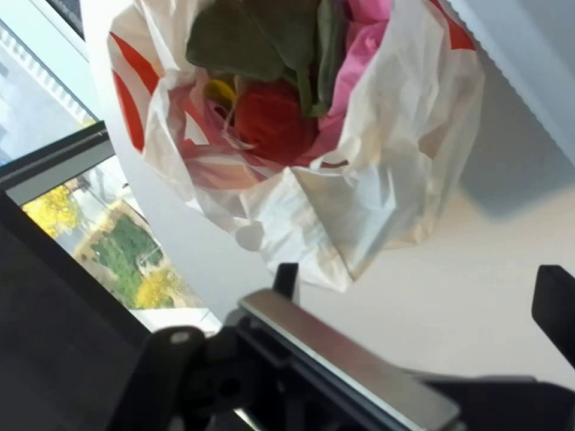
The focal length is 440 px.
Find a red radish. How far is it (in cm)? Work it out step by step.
Pixel: (274, 120)
Edges: (245, 90), (301, 154)
Size in pixels = sqrt((301 - 245)^2 + (154 - 90)^2) = 85 px
Actual size ≈ 7.2 cm
Depth = focal length * actual size / size in pixels = 440 * 7.2 / 85 = 37.3 cm
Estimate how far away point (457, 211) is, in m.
0.424
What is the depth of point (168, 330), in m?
0.105
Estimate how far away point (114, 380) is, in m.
1.051
